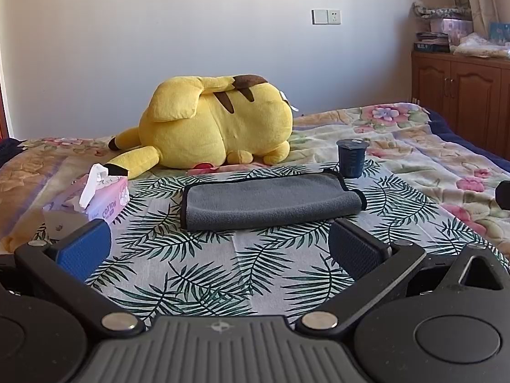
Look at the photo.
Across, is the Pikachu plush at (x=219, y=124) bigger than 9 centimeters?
Yes.
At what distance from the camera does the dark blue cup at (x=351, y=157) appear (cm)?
62.9 centimeters, roughly.
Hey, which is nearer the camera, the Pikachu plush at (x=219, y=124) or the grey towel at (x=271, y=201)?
The grey towel is in front.
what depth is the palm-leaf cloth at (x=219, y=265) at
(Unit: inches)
Somewhere near 15.9 inches.
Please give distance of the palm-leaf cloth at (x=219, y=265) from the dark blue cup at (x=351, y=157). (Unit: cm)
approx 36.4 centimeters
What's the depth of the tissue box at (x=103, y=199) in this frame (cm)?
The camera is 49.4 centimeters from the tissue box at (x=103, y=199).
